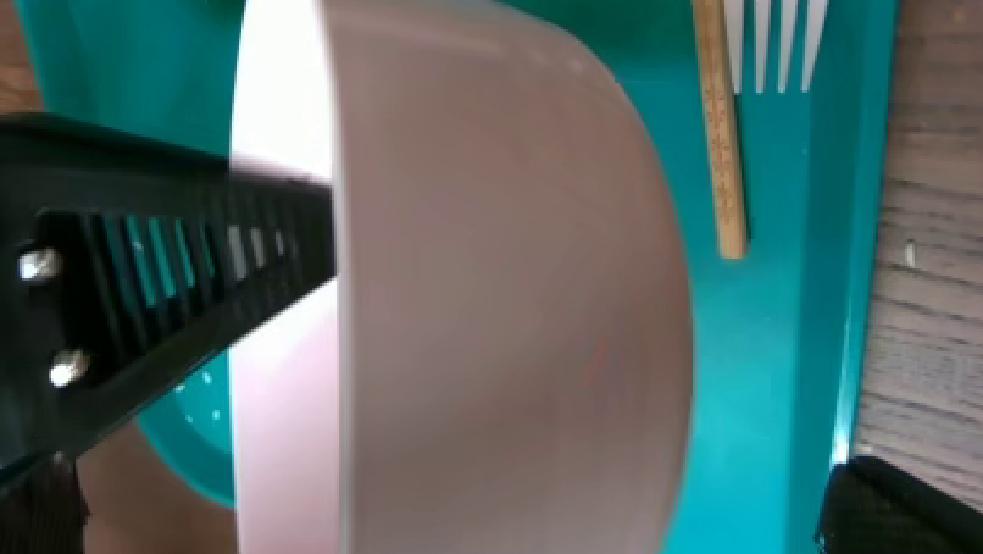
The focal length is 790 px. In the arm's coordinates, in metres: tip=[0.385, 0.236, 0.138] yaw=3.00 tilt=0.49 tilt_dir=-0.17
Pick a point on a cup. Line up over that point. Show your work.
Cup: at (462, 391)
Spot straight below the gripper: (485, 449)
Offset right in the picture ≈ -0.003 m
Offset up in the picture ≈ 0.008 m
Picture right, in the arm's axes = (cos(yaw), sin(yaw)) = (cos(3.00), sin(3.00)) = (-0.990, 0.141)
Picture up, in the arm's axes = (-sin(yaw), cos(yaw)) = (-0.141, -0.990)
Move = offset right × picture right + offset up × picture up = -0.003 × (-0.990, 0.141) + 0.008 × (-0.141, -0.990) = (0.002, -0.008) m
New position = tip + move = (0.385, 0.236) + (0.002, -0.008) = (0.387, 0.228) m
Distance to move = √(0.002² + (-0.008)²) = 0.008 m
Already lined up (within 0.02 m)? 0.008 < 0.02, so yes
